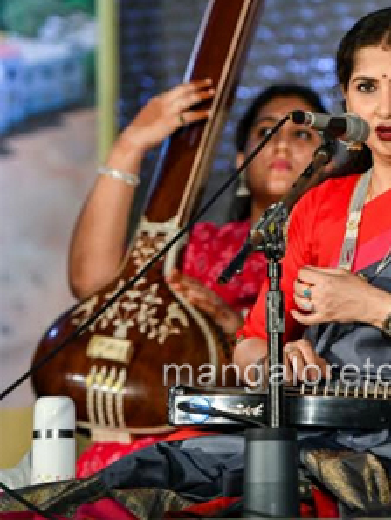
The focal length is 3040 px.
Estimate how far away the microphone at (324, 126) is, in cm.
508.2
